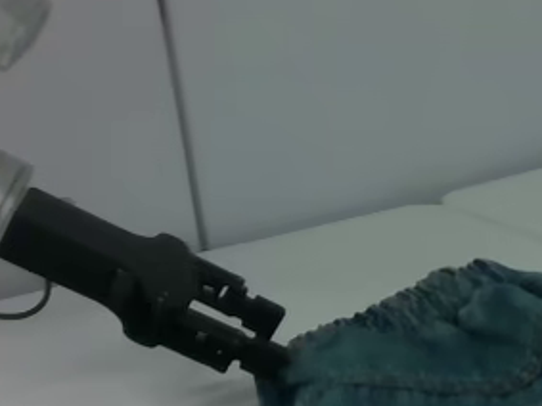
Query: How far does the camera sit from the ruched waistband at pixel x=458, y=295? Report lengths in inches.
Result: 24.3 in
Query: How far are the ruched waistband at pixel x=458, y=295 and the spot at pixel x=361, y=209 from each other? Report lengths in inches.
Result: 13.3 in
Query: Relative to the spot at pixel x=48, y=251, how far back does the spot at pixel x=293, y=213 sit? Report lengths in inches.
Result: 14.8 in
Query: If I'm looking through this camera, how far away is the spot at pixel x=90, y=73? Report lengths in inches.
Result: 33.6 in
Query: Find which of the spot at pixel x=167, y=270 and the spot at pixel x=361, y=209 lies farther from the camera.
Result: the spot at pixel x=361, y=209
Query: Distance from camera to the spot at pixel x=462, y=152: does it exceed 71 in? True or false?
Result: false
Query: What's the camera's distance to the spot at pixel x=156, y=293? Report lengths in inches.
Result: 22.0 in
